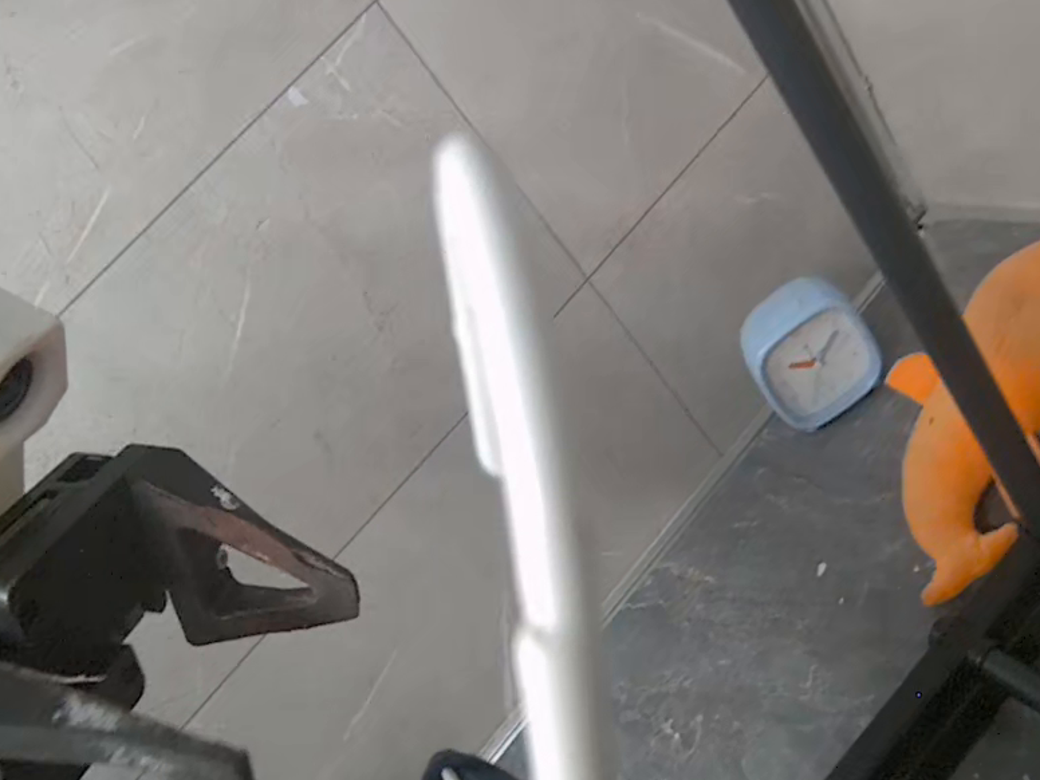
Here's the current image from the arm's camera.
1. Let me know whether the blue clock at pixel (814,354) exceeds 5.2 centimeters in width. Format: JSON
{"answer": true}
